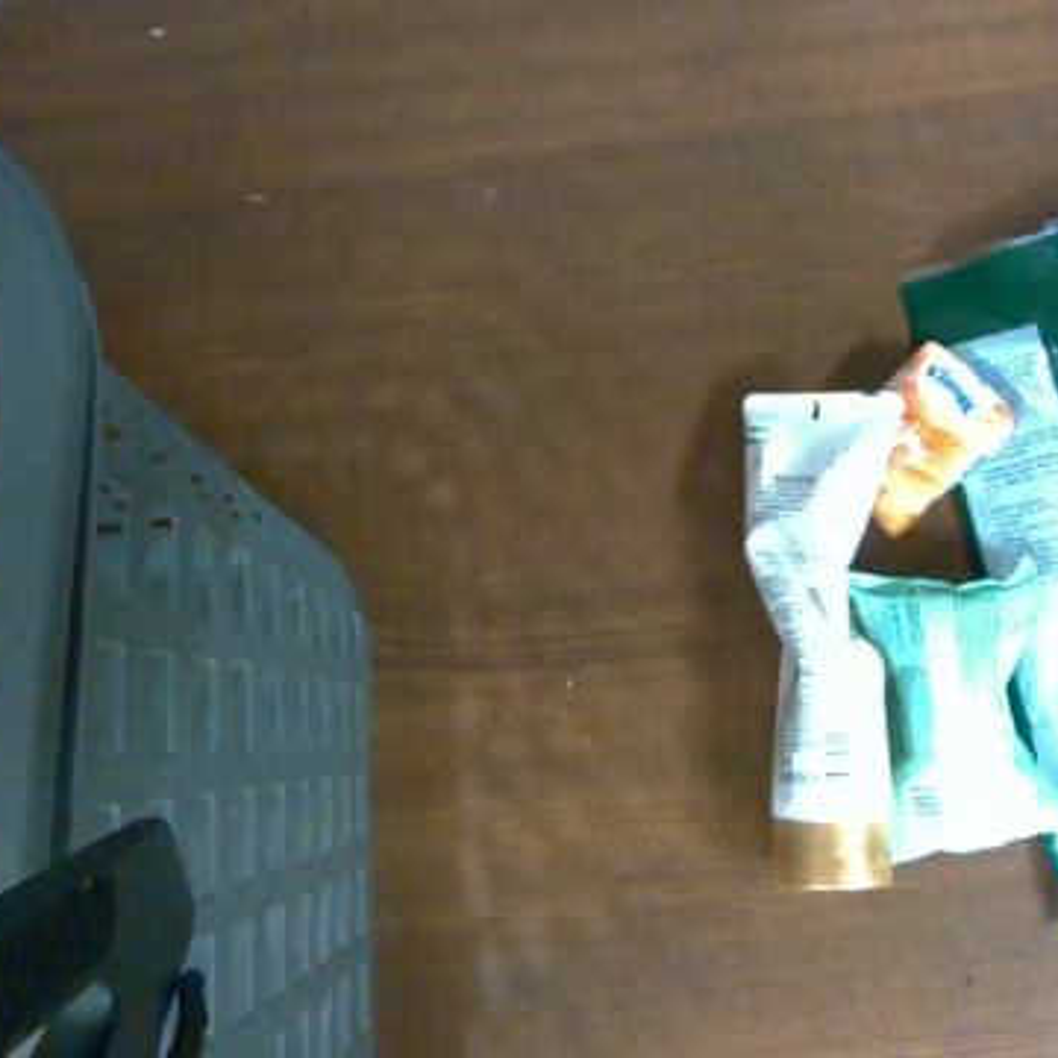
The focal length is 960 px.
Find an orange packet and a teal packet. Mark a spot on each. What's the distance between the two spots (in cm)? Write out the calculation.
Orange packet: at (959, 415), depth ≈ 42.0 cm
Teal packet: at (944, 630), depth ≈ 38.3 cm
Gap across the image ≈ 9.2 cm
Depth gap = 42.0 − 38.3 = 3.7 cm
Total distance = √(gap across the image² + depth gap²) = √(9.2² + 3.7²) = 9.9 cm
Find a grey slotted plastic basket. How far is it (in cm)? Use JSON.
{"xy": [45, 648], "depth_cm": 16.5}
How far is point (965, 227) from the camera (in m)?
0.469
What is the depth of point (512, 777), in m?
0.431
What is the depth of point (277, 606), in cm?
33.4
